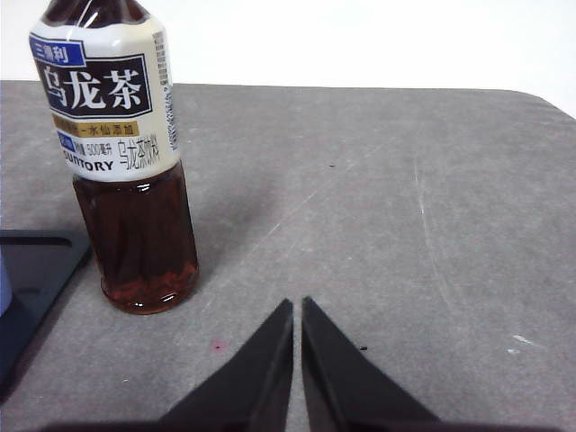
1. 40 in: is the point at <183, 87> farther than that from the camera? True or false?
False.
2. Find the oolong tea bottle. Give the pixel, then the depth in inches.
<127, 172>, 8 in
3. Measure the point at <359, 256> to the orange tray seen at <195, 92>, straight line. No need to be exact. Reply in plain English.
I can't see the orange tray here.
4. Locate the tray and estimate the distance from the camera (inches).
<36, 271>, 11 in
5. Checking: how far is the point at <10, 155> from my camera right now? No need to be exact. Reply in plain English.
The estimated depth of the point at <10, 155> from the camera is 17 in.
